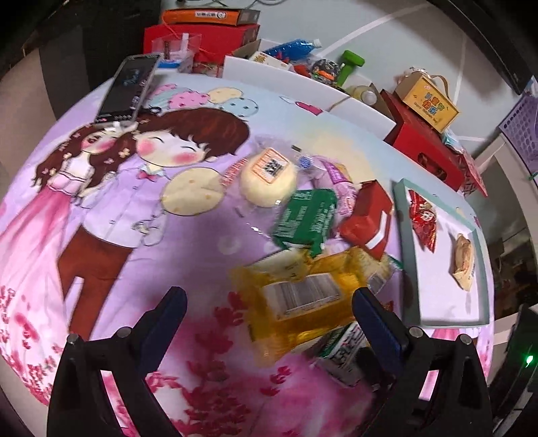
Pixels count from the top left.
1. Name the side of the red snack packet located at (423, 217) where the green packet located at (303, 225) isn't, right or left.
Right
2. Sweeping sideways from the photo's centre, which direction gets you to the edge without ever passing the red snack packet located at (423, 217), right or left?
Left
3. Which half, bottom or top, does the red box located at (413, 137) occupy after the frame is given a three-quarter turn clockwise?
Top
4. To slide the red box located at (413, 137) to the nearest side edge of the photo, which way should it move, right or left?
Right
